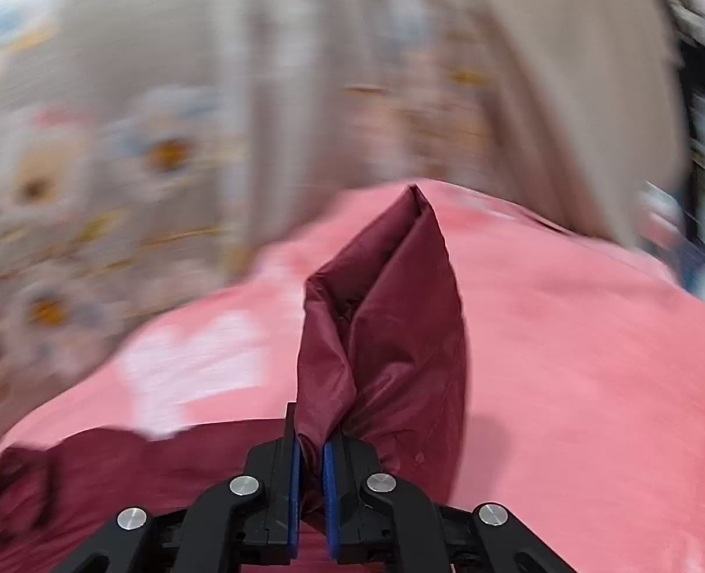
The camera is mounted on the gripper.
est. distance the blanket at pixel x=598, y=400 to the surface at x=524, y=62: 50.8 centimeters
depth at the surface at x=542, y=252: 38.6 centimeters
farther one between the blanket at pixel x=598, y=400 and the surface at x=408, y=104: the surface at x=408, y=104
